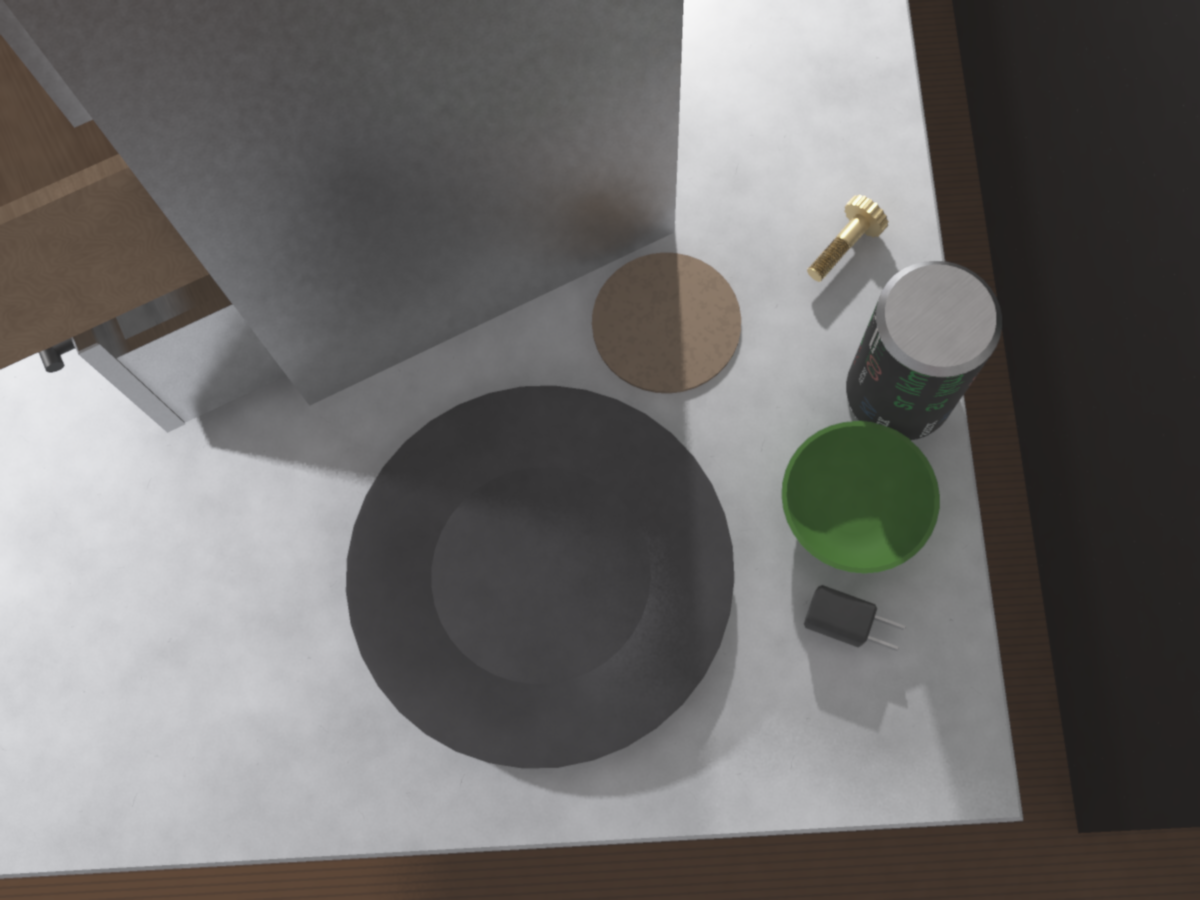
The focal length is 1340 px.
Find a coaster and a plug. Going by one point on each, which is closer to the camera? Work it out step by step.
Coaster: at (666, 322), depth ≈ 83.5 cm
Plug: at (844, 617), depth ≈ 75.8 cm
Comparison: 75.8 < 83.5
Closer to the camera: plug
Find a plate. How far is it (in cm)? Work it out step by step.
Pixel: (540, 577)
Edge pixels: (346, 583), (733, 570)
Span in pixels = √((733 − 346)² + (583 − 570)²) = 387 px
Actual span ≈ 22.6 cm
Depth = focal length × actual span ÷ span in pixels = 1340 × 22.6 ÷ 387 = 78.3 cm
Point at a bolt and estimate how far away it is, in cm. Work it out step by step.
Pixel: (858, 225)
Edge pixels: (809, 273), (877, 205)
Span in pixels = √((877 − 809)² + (273 − 205)²) = 96 px
Actual span ≈ 6.0 cm
Depth = focal length × actual span ÷ span in pixels = 1340 × 6.0 ÷ 96 = 83.8 cm
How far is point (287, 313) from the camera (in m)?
0.713
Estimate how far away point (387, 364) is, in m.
0.831
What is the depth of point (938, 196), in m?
1.741
